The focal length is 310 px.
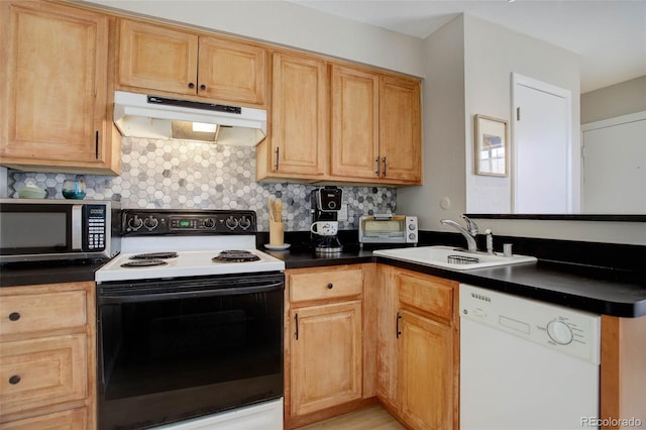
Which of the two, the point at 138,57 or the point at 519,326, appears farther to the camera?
the point at 138,57

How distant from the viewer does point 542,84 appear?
236cm

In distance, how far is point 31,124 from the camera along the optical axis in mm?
1478

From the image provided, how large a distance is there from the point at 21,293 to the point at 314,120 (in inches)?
65.2

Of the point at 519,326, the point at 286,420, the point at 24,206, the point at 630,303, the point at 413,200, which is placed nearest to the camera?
the point at 630,303

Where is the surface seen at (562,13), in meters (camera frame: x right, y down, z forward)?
(1.60, -1.34, 2.07)

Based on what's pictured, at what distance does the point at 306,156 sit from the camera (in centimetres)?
201

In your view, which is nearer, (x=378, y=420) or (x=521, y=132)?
(x=378, y=420)

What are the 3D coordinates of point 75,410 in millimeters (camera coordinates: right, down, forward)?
(-995, 784, 1247)

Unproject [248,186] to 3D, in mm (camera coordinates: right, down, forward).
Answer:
(-511, -198, 2139)

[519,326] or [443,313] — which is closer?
[519,326]

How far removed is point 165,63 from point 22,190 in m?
0.94

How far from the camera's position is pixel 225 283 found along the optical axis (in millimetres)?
1414

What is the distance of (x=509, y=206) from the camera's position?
2199mm

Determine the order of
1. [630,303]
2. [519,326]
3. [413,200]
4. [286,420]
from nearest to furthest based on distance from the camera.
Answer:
[630,303] < [519,326] < [286,420] < [413,200]

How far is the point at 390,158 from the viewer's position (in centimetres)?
228

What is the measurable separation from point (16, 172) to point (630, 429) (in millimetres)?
2763

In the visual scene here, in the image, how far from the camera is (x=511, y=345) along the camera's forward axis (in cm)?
111

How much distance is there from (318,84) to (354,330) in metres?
1.56

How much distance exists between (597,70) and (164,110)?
12.1ft

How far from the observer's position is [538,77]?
236cm

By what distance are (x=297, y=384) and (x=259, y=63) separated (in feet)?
6.04

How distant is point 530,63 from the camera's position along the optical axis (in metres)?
2.31
